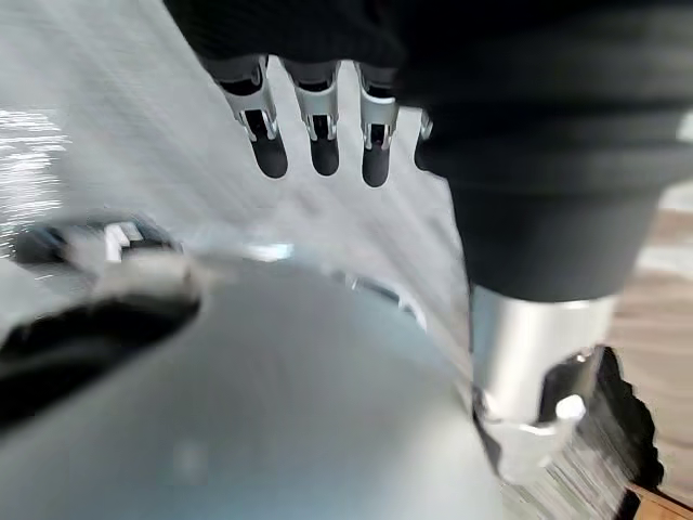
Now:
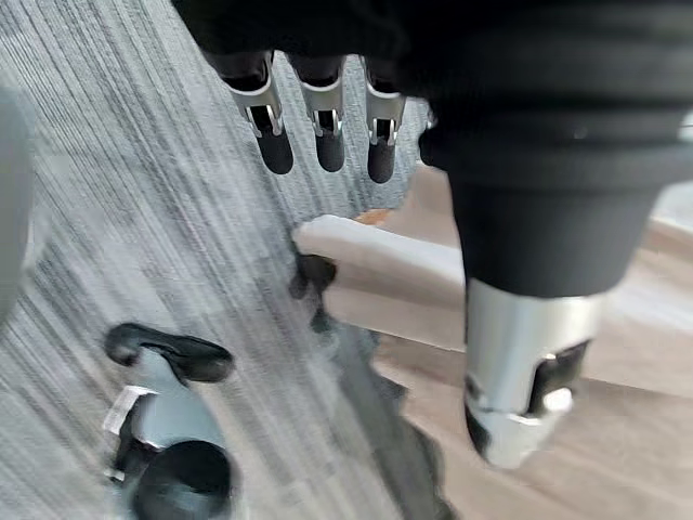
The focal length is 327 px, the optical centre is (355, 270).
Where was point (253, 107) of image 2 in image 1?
on the gripper
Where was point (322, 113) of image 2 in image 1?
on the gripper
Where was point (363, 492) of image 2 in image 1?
hidden
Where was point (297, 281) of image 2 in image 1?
hidden
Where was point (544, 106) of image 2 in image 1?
on the gripper
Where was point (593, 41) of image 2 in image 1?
on the gripper
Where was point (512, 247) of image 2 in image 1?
on the gripper
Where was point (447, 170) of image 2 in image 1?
on the gripper
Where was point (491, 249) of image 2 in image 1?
on the gripper
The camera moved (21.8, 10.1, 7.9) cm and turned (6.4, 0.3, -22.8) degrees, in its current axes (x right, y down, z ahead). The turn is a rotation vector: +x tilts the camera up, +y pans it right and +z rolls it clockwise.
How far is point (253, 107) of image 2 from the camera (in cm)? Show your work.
In image 1: it moves with the camera, so can't triangulate
Estimated depth: about 13.5 cm
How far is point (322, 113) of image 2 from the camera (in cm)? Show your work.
In image 1: it moves with the camera, so can't triangulate
Estimated depth: about 15.5 cm
